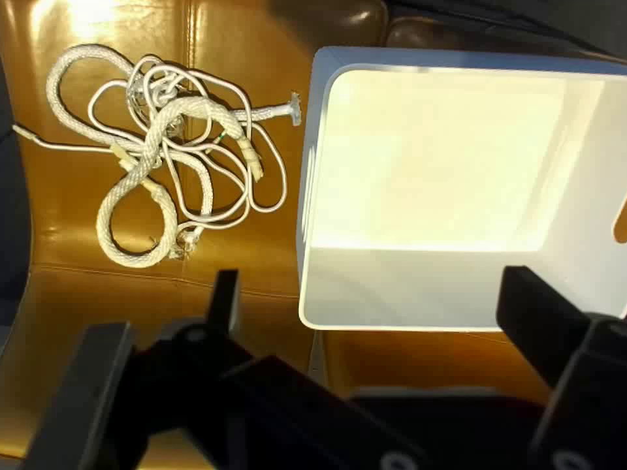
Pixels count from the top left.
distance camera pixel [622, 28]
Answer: Estimated at 46.6 inches.
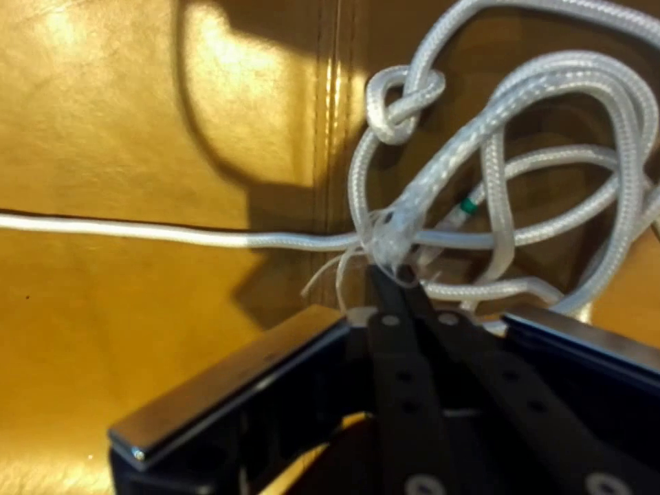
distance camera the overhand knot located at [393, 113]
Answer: Estimated at 6.7 inches.
